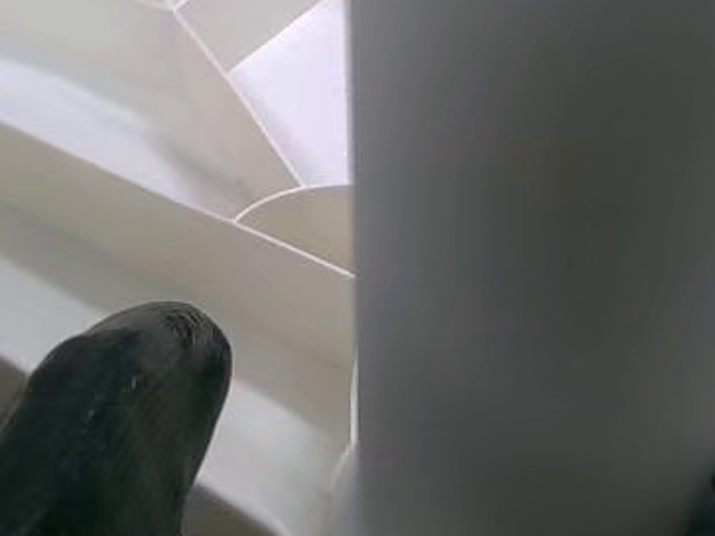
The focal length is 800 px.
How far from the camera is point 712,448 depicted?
0.070 m

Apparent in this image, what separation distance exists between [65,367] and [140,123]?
157 mm

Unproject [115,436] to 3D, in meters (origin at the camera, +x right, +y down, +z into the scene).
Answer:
(-0.020, 0.014, 0.067)

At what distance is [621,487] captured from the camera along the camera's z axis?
6.7 centimetres

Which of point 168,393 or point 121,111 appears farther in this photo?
point 121,111

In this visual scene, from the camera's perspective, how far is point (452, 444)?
6.7 centimetres

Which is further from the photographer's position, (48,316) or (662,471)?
(48,316)

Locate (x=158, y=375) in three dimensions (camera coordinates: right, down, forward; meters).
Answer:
(-0.019, 0.010, 0.076)

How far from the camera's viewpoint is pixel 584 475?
0.065 meters

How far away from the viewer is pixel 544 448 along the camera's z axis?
0.063 metres

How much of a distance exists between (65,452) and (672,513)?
5.4 cm

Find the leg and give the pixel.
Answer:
(560, 158)

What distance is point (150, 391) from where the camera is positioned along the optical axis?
2.90 inches

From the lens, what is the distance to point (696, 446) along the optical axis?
0.221 ft

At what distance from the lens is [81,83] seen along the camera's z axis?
228mm

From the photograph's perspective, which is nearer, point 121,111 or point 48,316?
point 48,316
